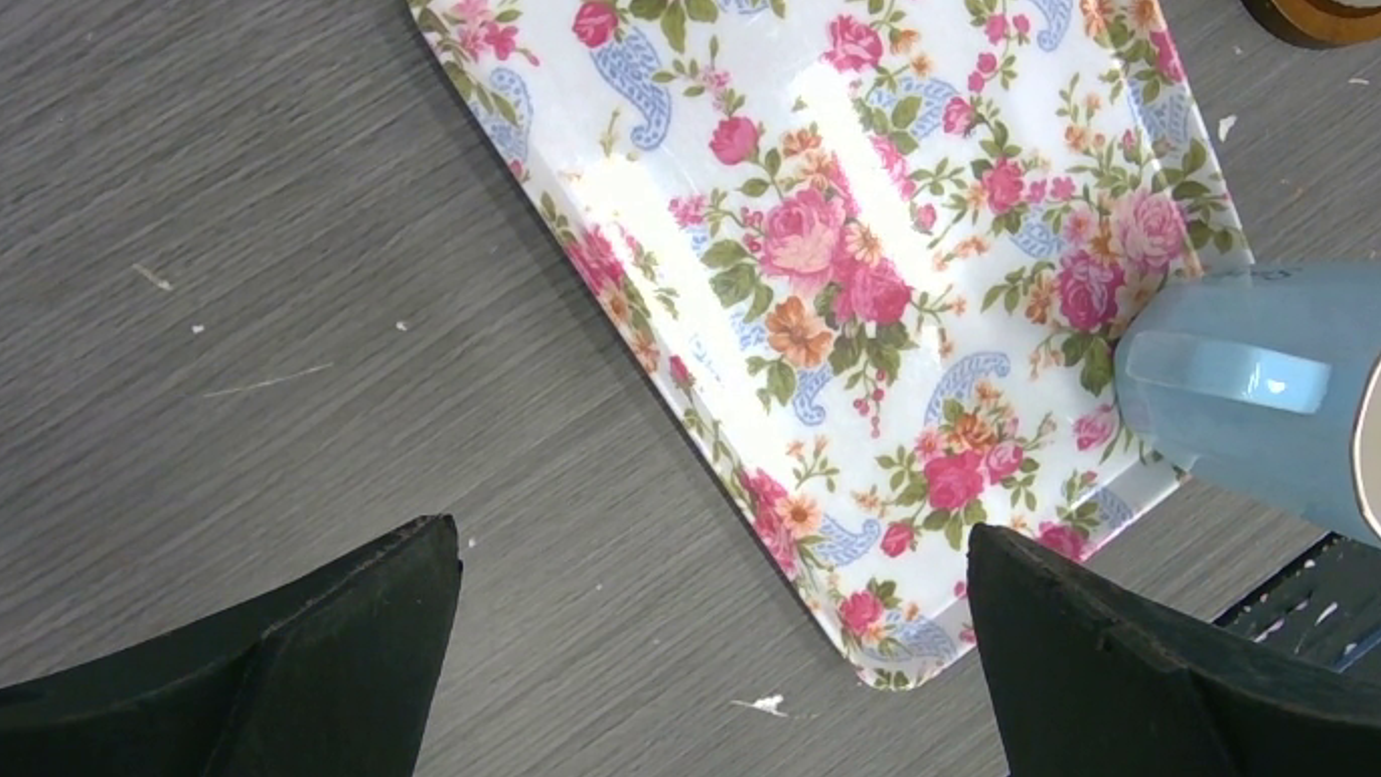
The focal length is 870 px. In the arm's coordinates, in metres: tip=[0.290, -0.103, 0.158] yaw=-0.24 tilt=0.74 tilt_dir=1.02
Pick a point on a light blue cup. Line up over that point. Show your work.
Light blue cup: at (1355, 387)
Spot straight below the gripper: (599, 411)
Gap right in the picture ≈ 0.183 m
Gap up in the picture ≈ 0.016 m
Picture right, in the arm's axes = (cos(yaw), sin(yaw)) = (cos(-0.24), sin(-0.24)) = (0.971, -0.238)
Picture up, in the arm's axes = (-sin(yaw), cos(yaw)) = (0.238, 0.971)
Move = gap right × picture right + gap up × picture up = 0.183 × (0.971, -0.238) + 0.016 × (0.238, 0.971) = (0.182, -0.028) m
Goal = tip + move = (0.290, -0.103) + (0.182, -0.028) = (0.472, -0.131) m
Distance to move = √(0.182² + (-0.028)²) = 0.184 m
Lined up before the move (within 0.02 m)? 0.184 ≥ 0.02, so no
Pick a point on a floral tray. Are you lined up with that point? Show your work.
Floral tray: at (852, 143)
Spot straight below the gripper: (599, 411)
Gap right in the picture ≈ 0.084 m
Gap up in the picture ≈ 0.087 m
Picture right, in the arm's axes = (cos(yaw), sin(yaw)) = (cos(-0.24), sin(-0.24)) = (0.971, -0.238)
Picture up, in the arm's axes = (-sin(yaw), cos(yaw)) = (0.238, 0.971)
Move = gap right × picture right + gap up × picture up = 0.084 × (0.971, -0.238) + 0.087 × (0.238, 0.971) = (0.102, 0.064) m
Goal = tip + move = (0.290, -0.103) + (0.102, 0.064) = (0.392, -0.039) m
Distance to move = √(0.102² + 0.064²) = 0.120 m
Lined up (within 0.02 m)? 0.120 ≥ 0.02, so no
